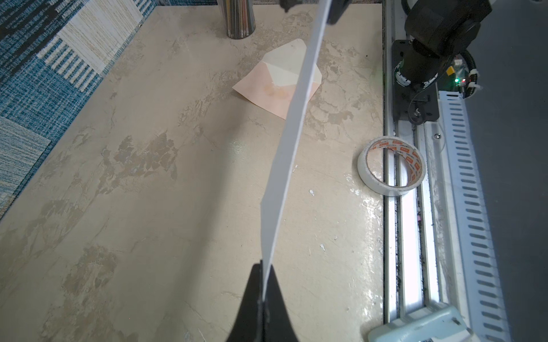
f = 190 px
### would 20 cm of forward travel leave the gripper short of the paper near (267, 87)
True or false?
true

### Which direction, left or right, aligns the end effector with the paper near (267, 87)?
right

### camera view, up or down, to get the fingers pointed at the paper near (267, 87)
up

